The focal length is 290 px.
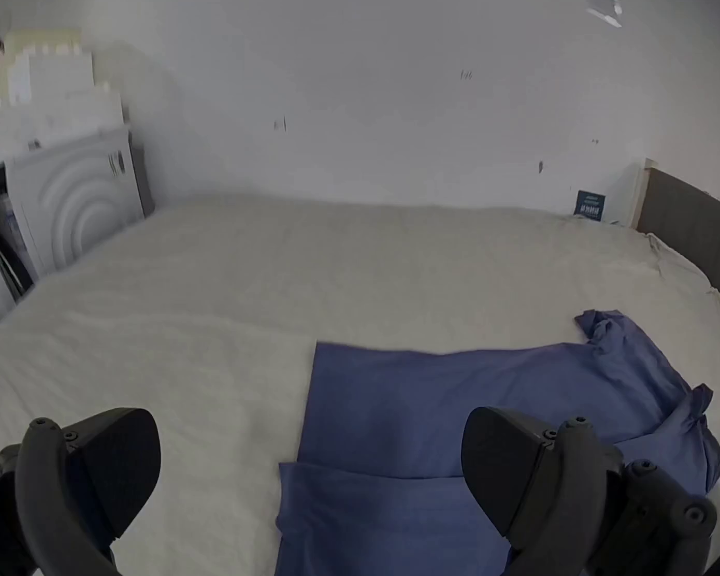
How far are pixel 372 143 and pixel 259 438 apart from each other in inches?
37.38

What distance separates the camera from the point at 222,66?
0.766 meters

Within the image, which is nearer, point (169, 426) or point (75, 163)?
point (169, 426)

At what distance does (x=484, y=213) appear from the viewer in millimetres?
928

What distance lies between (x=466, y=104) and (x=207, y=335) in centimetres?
103.1

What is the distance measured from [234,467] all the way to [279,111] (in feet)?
3.388

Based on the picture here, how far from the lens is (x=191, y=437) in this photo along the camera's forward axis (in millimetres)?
259

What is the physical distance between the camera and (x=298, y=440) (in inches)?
11.09

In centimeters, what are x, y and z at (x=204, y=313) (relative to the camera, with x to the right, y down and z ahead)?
(-24.6, 4.4, 42.4)

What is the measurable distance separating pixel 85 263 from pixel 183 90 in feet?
2.529

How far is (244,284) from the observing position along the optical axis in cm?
50.5

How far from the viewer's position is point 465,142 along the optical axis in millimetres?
921

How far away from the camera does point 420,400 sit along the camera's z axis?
12.96 inches

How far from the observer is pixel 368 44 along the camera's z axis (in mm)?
747

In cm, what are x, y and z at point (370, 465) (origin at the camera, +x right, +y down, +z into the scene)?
(1.6, 17.8, 26.2)

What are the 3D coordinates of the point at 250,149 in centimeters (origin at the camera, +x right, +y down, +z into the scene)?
(-39.3, -51.4, 95.0)

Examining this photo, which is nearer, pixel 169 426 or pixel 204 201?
pixel 169 426

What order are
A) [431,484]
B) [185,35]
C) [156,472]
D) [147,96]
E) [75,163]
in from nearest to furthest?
[156,472], [431,484], [75,163], [185,35], [147,96]

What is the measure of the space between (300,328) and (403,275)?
242 millimetres

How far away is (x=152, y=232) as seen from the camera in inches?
25.96

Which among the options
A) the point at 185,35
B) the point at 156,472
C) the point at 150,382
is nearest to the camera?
the point at 156,472

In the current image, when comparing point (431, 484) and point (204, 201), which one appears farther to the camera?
point (204, 201)

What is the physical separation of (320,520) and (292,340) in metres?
0.243
